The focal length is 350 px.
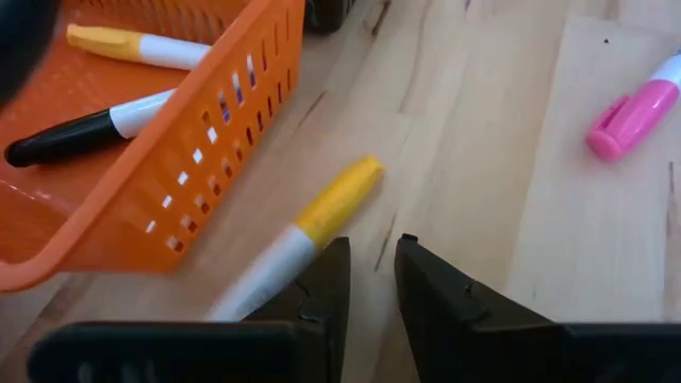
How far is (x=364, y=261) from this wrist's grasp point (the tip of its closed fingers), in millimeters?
4

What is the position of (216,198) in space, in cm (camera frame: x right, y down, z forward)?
(-4.2, 0.1, 11.6)

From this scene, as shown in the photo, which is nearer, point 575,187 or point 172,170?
point 172,170

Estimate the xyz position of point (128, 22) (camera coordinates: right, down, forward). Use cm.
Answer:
(-10.3, -8.3, 16.4)

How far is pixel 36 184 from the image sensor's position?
0.13m

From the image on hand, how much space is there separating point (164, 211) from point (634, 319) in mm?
136

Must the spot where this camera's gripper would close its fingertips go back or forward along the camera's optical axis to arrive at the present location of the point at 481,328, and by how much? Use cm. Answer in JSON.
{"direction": "back", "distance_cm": 5.3}

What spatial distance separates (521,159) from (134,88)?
0.16 metres

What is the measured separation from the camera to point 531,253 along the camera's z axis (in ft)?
0.36

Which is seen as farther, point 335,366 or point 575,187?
point 575,187

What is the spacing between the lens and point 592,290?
4.05 inches

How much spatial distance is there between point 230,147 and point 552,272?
0.11 m

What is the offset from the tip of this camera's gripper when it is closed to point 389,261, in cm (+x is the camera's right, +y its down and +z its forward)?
(0.5, 0.2, 0.1)

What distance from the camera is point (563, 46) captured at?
0.14 meters

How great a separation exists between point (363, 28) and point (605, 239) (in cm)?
12.6

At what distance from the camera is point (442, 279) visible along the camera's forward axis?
2.99 inches

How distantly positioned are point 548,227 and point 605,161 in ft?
0.12

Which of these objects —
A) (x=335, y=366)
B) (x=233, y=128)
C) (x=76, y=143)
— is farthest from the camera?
(x=76, y=143)

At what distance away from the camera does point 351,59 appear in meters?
0.15

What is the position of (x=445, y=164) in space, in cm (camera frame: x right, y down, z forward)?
(3.7, -1.1, 12.4)

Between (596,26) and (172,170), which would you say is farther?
(596,26)

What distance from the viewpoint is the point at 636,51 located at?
0.463 ft

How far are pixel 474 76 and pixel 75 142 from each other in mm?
158

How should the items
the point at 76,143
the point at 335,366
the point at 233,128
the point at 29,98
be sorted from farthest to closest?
the point at 29,98 > the point at 76,143 > the point at 233,128 > the point at 335,366

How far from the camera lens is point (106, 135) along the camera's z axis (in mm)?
130

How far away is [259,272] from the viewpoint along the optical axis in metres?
0.10

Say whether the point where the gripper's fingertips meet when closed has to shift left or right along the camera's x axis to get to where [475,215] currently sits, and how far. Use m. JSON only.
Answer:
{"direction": "right", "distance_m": 0.034}
